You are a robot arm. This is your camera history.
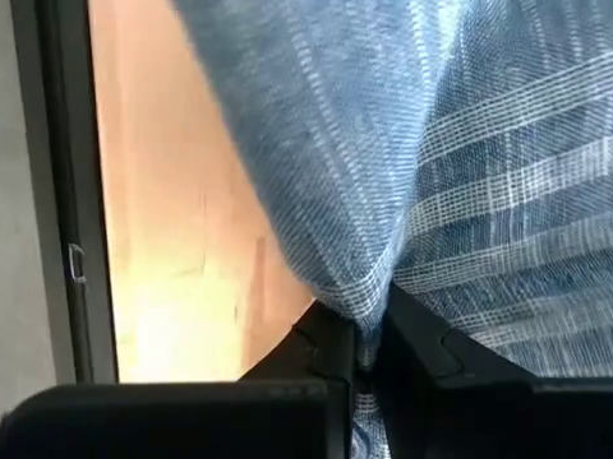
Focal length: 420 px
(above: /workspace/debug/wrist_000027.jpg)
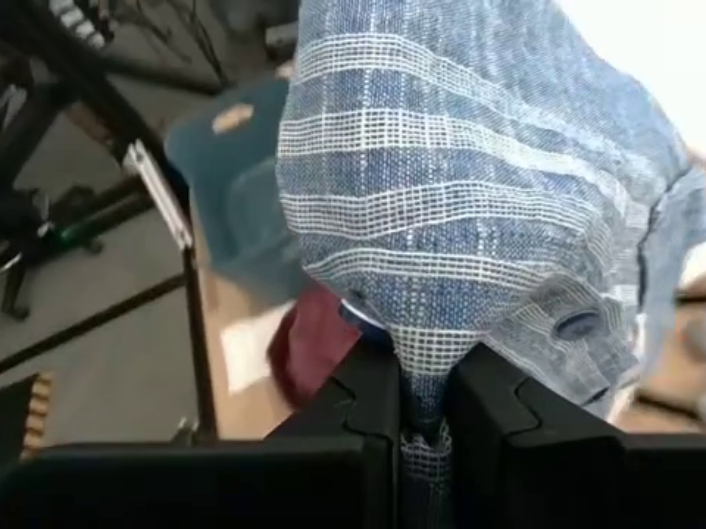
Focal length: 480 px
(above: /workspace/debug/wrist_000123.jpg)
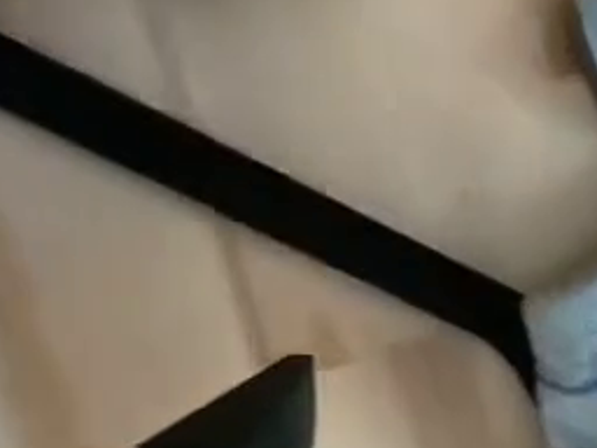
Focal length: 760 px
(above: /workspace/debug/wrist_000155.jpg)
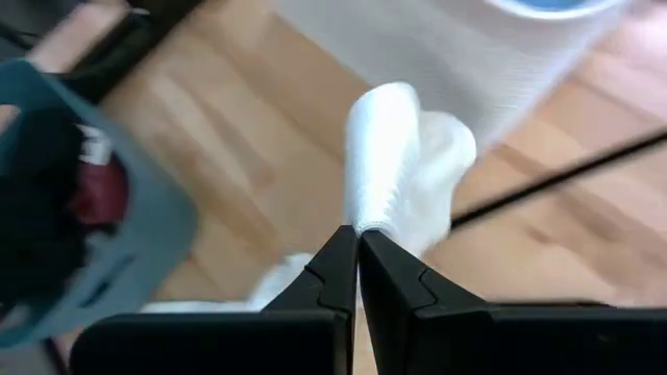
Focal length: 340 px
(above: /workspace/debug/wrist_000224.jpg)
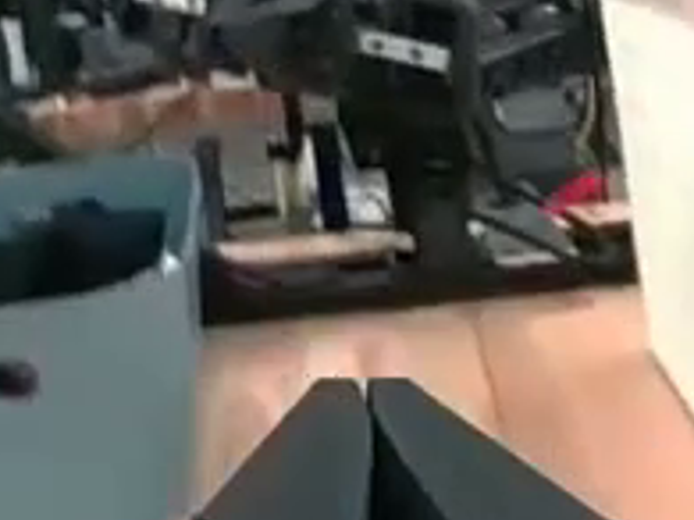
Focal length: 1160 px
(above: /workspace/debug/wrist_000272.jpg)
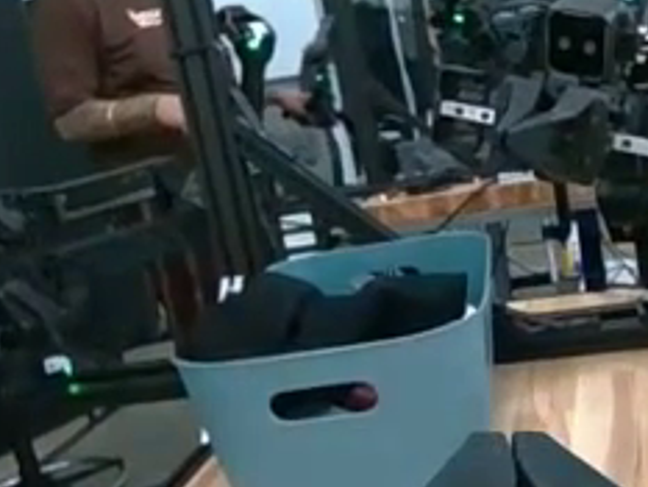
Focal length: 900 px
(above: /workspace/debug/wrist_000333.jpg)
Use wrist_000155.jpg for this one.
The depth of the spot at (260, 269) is 153 mm.
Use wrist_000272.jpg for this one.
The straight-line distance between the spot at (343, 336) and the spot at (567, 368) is 149 mm.
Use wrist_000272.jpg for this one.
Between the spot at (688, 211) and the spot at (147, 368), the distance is 234 mm.
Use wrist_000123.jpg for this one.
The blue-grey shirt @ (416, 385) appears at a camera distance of 84 mm.
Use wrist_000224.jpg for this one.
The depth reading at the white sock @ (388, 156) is 133 mm.
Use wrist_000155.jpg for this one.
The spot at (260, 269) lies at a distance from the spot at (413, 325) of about 34 mm.
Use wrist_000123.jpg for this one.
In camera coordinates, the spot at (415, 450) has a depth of 82 mm.
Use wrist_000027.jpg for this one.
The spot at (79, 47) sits 132 mm from the camera.
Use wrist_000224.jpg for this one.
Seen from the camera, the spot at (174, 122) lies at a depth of 443 mm.
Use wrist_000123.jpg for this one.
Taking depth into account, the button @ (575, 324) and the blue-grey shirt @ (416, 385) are 46 mm apart.
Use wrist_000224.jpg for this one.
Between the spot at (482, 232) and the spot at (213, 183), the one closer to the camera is the spot at (482, 232).
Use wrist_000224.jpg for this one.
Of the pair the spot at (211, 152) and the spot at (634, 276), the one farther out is the spot at (211, 152).
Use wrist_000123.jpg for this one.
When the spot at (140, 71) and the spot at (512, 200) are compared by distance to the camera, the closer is the spot at (512, 200).
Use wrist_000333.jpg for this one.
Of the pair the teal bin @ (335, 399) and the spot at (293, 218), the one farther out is the spot at (293, 218).
